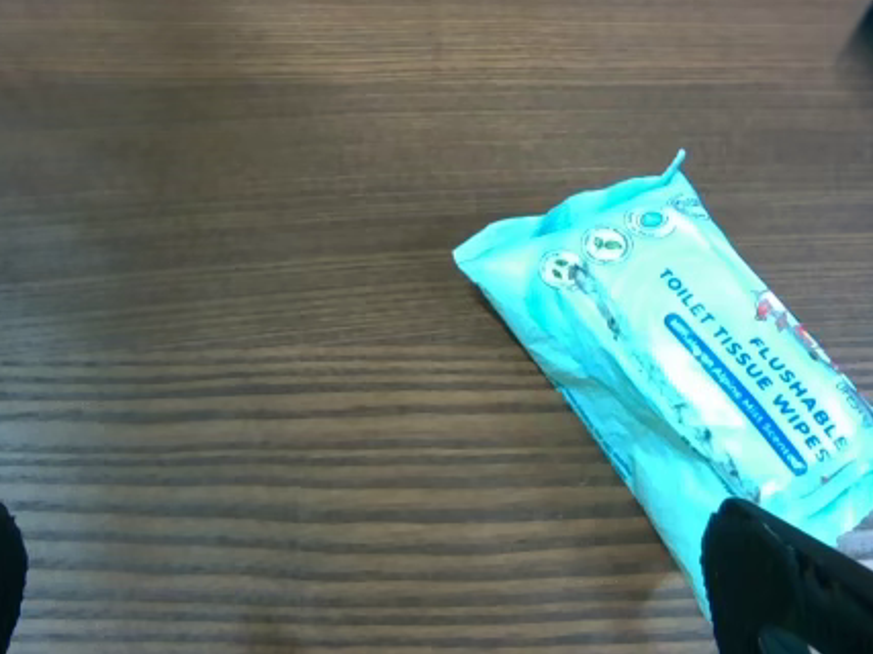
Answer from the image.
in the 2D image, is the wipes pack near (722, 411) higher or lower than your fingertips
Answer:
higher
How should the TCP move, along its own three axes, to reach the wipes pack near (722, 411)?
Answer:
9.3 centimeters right, then 2.8 centimeters down, then 7.1 centimeters forward
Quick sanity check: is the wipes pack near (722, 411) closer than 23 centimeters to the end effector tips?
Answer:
yes
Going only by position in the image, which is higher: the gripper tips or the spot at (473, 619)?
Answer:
the gripper tips
